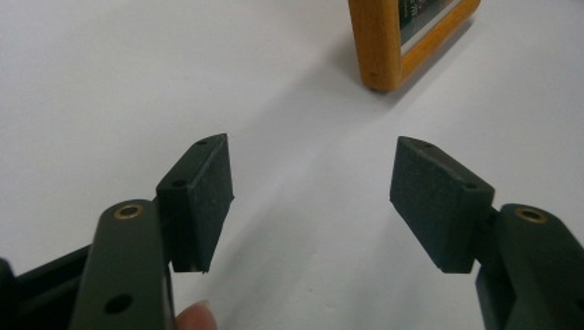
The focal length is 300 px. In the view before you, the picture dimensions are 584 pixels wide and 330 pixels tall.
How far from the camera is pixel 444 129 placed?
16.5cm

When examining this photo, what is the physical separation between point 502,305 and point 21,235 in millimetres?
172

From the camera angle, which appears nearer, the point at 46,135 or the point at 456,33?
the point at 46,135

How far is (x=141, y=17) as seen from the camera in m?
0.207

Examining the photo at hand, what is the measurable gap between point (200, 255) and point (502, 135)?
170 mm

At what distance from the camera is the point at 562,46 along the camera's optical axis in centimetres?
20.6

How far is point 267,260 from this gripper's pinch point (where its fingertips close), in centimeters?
5.1

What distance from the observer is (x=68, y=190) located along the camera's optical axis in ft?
0.453

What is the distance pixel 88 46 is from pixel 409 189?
0.690 ft

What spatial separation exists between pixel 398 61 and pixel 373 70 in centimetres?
1.3

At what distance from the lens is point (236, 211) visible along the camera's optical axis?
13.7cm

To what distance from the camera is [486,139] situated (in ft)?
0.534

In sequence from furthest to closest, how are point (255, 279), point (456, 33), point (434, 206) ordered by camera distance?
point (456, 33) → point (255, 279) → point (434, 206)

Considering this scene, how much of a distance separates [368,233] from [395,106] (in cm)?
8.0

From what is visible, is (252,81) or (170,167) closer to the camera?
(170,167)

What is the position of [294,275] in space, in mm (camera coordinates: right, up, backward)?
(1, -46, -123)

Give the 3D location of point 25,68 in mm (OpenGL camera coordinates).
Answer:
(-159, 58, -177)

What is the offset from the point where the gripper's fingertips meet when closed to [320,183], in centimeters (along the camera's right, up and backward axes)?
(0.9, -1.4, -3.8)

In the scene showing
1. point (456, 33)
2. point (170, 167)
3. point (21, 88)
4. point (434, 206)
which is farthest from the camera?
point (456, 33)

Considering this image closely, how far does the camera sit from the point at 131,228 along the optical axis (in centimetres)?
6.4

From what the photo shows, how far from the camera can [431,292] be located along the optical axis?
0.122 m

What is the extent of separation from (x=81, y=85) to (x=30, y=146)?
4.4cm

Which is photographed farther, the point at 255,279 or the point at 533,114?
the point at 533,114

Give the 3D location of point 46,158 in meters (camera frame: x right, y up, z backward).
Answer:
(-0.122, 0.003, -0.146)

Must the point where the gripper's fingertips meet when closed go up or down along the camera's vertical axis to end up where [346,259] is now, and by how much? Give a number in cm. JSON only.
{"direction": "down", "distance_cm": 4.5}

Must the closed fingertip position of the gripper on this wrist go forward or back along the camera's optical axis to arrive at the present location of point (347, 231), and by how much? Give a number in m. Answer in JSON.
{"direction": "forward", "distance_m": 0.026}

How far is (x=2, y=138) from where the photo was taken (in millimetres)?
152
